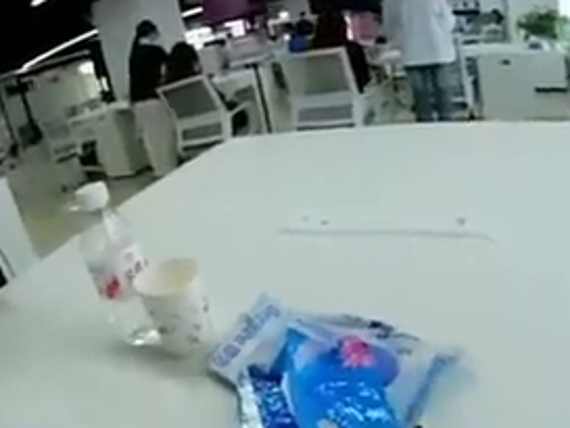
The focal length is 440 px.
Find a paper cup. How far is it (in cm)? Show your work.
Position in the image: (168, 284)
Endpoints: (161, 261), (190, 352)
Size in pixels = √((190 - 161)² + (352 - 261)²) = 96 px
True size ≈ 9.8 cm
Distance from the camera = focal length · true size / size in pixels = 440 · 9.8 / 96 = 44.9 cm
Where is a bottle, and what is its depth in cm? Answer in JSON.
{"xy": [107, 247], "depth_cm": 41.4}
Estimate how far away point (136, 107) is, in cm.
355.8
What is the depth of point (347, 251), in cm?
54.6
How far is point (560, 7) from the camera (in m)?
3.786
